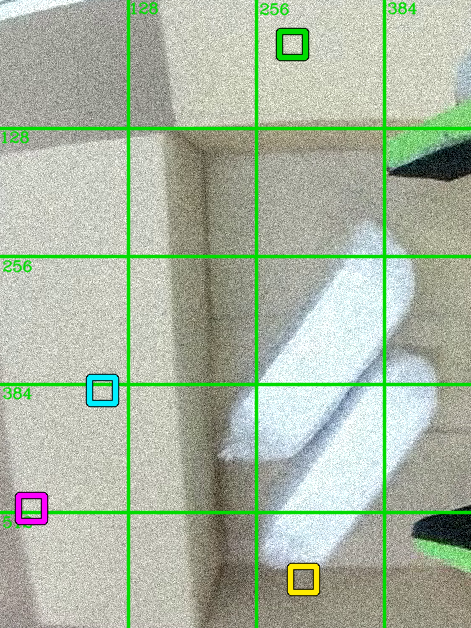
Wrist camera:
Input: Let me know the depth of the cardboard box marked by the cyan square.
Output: 38 centimeters
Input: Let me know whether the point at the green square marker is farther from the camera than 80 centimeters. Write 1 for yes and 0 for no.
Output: 0
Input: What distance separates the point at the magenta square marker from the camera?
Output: 40 centimeters
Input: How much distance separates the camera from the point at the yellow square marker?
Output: 46 centimeters
